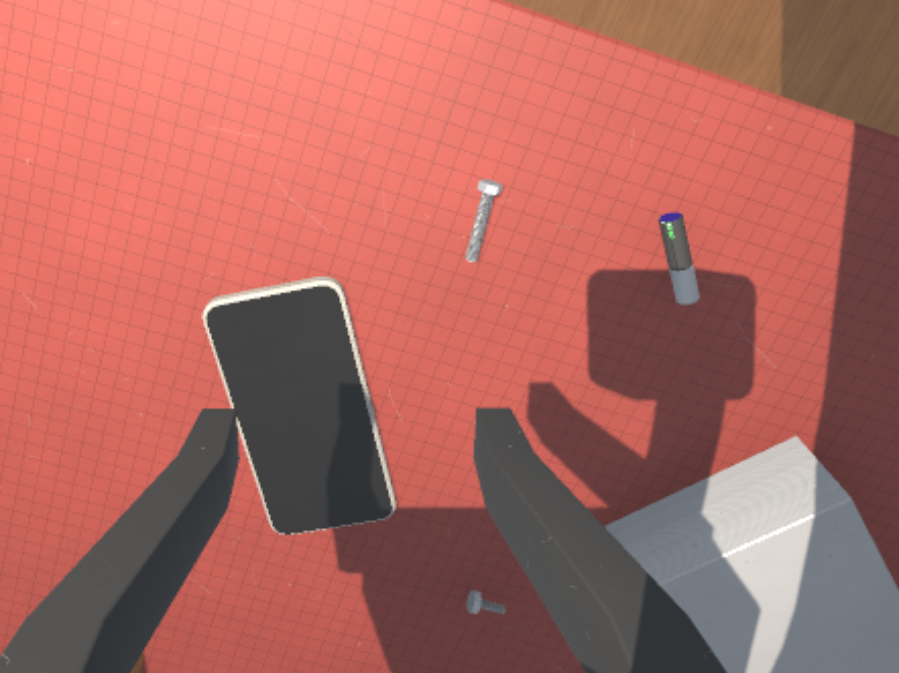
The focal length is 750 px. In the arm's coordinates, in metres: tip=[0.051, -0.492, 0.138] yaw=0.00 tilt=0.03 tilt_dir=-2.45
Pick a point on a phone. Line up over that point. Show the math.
Phone: at (302, 403)
Spot straight below the gripper: (362, 220)
Offset right in the picture ≈ -0.030 m
Offset up in the picture ≈ -0.095 m
Picture right, in the arm's axes = (cos(yaw), sin(yaw)) = (cos(0.00), sin(0.00)) = (1.000, 0.000)
Picture up, in the arm's axes = (-sin(yaw), cos(yaw)) = (0.000, 1.000)
Move = offset right · picture right + offset up · picture up = -0.030 · (1.000, 0.000) + (-0.095) · (0.000, 1.000) = (-0.030, -0.095) m
Goal = tip + move = (0.051, -0.492) + (-0.030, -0.095) = (0.021, -0.587) m
Distance to move = √((-0.030)² + (-0.095)²) = 0.100 m
Lined up to begin with (within 0.02 m)? 0.100 ≥ 0.02, so no
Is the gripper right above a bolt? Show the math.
Bolt: at (483, 216)
Spot straight below the gripper: (362, 220)
Offset right in the picture ≈ 0.055 m
Offset up in the picture ≈ 0.005 m
Picture right, in the arm's axes = (cos(yaw), sin(yaw)) = (cos(0.00), sin(0.00)) = (1.000, 0.000)
Picture up, in the arm's axes = (-sin(yaw), cos(yaw)) = (0.000, 1.000)
Move = offset right · picture right + offset up · picture up = 0.055 · (1.000, 0.000) + 0.005 · (0.000, 1.000) = (0.055, 0.005) m
Goal = tip + move = (0.051, -0.492) + (0.055, 0.005) = (0.106, -0.487) m
Distance to move = √(0.055² + 0.005²) = 0.055 m
Lined up (within 0.02 m)? 0.055 ≥ 0.02, so no
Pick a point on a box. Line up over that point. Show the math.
Box: at (796, 602)
Spot straight below the gripper: (362, 220)
Offset right in the picture ≈ 0.214 m
Offset up in the picture ≈ -0.180 m
Picture right, in the arm's axes = (cos(yaw), sin(yaw)) = (cos(0.00), sin(0.00)) = (1.000, 0.000)
Picture up, in the arm's axes = (-sin(yaw), cos(yaw)) = (0.000, 1.000)
Move = offset right · picture right + offset up · picture up = 0.214 · (1.000, 0.000) + (-0.180) · (0.000, 1.000) = (0.214, -0.180) m
Goal = tip + move = (0.051, -0.492) + (0.214, -0.180) = (0.265, -0.672) m
Distance to move = √(0.214² + (-0.180)²) = 0.280 m
Lined up to begin with (within 0.02 m)? 0.280 ≥ 0.02, so no
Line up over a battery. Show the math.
Battery: at (678, 257)
Spot straight below the gripper: (362, 220)
Offset right in the picture ≈ 0.145 m
Offset up in the picture ≈ -0.013 m
Picture right, in the arm's axes = (cos(yaw), sin(yaw)) = (cos(0.00), sin(0.00)) = (1.000, 0.000)
Picture up, in the arm's axes = (-sin(yaw), cos(yaw)) = (0.000, 1.000)
Move = offset right · picture right + offset up · picture up = 0.145 · (1.000, 0.000) + (-0.013) · (0.000, 1.000) = (0.145, -0.013) m
Goal = tip + move = (0.051, -0.492) + (0.145, -0.013) = (0.196, -0.505) m
Distance to move = √(0.145² + (-0.013)²) = 0.146 m
Lined up to begin with (within 0.02 m)? 0.146 ≥ 0.02, so no
